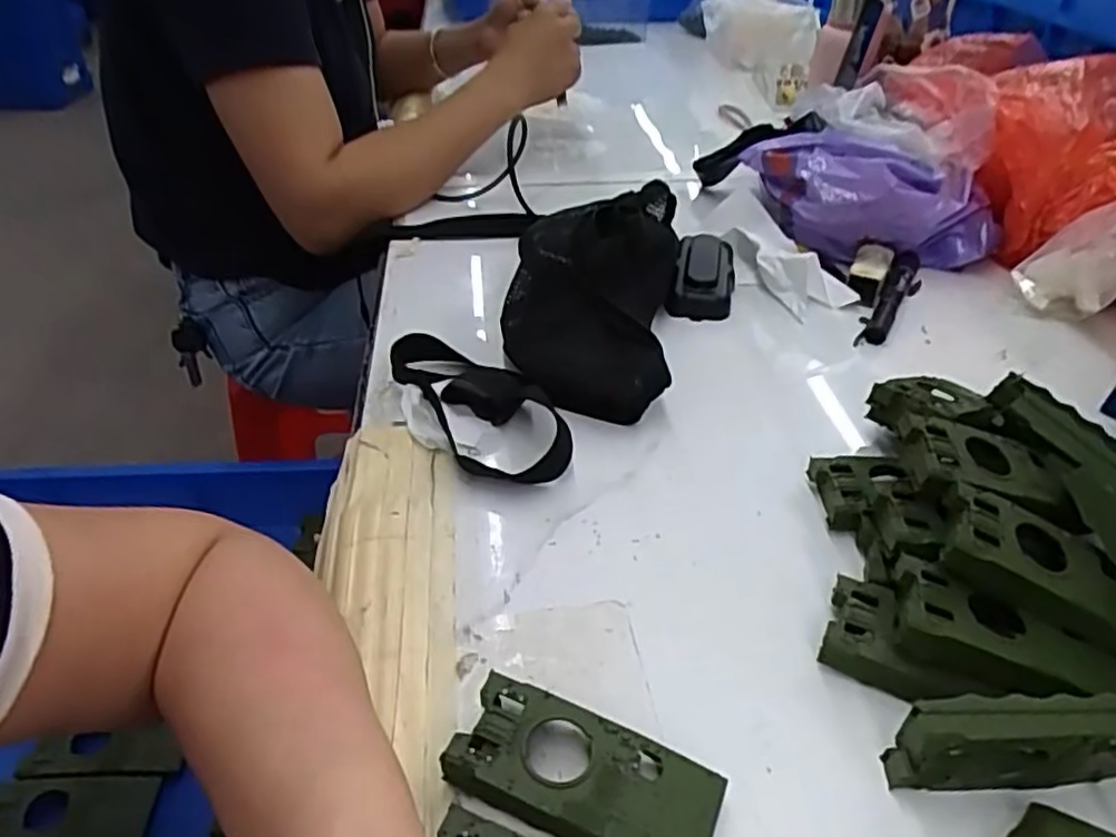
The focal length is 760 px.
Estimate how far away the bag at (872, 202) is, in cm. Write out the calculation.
Opposite edges: (739, 161), (999, 238)
Real size ≈ 23.6 cm
Size in the image = √((999 − 739)² + (238 − 161)²) = 271 px
Distance from the camera = focal length × real size ÷ size in the image = 760 × 23.6 ÷ 271 = 66.2 cm
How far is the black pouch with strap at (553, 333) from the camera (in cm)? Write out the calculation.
Opposite edges: (398, 383), (665, 183)
Real size ≈ 23.5 cm
Size in the image = √((665 − 398)² + (383 − 183)²) = 334 px
Distance from the camera = focal length × real size ÷ size in the image = 760 × 23.5 ÷ 334 = 53.5 cm
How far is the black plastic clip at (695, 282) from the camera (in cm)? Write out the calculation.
Opposite edges: (699, 234), (699, 321)
Real size ≈ 7.2 cm
Size in the image = 321 − 234 = 87 px
Distance from the camera = focal length × real size ÷ size in the image = 760 × 7.2 ÷ 87 = 62.9 cm
